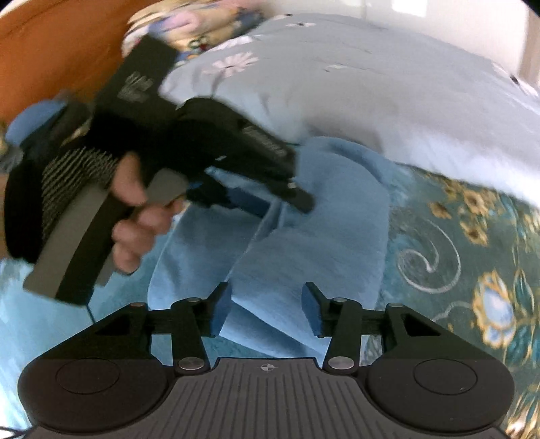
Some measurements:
Q: Need to know the nearer one: the surface at (473, 240) or the surface at (259, 70). Reply in plain English.
A: Between the surface at (473, 240) and the surface at (259, 70), the one that comes first in depth is the surface at (473, 240).
Q: Need to know the nearer one: the surface at (239, 349) or the surface at (391, 44). Reply in plain English.
A: Between the surface at (239, 349) and the surface at (391, 44), the one that comes first in depth is the surface at (239, 349).
Q: Need to know the nearer one: the teal floral bedspread at pixel (456, 253) or the surface at (223, 422). Reply in plain English.
A: Between the teal floral bedspread at pixel (456, 253) and the surface at (223, 422), the one that comes first in depth is the surface at (223, 422).
